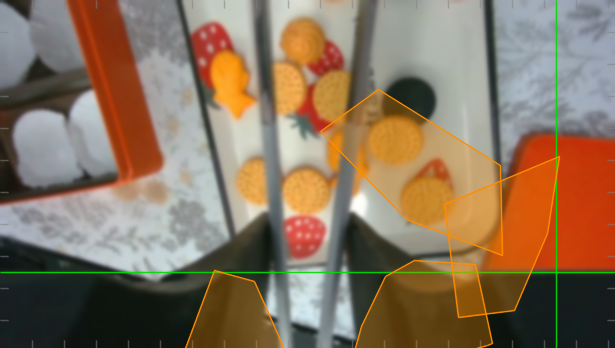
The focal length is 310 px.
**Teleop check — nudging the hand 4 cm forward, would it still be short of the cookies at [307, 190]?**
yep

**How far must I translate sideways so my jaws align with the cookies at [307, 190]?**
left 0.2 cm

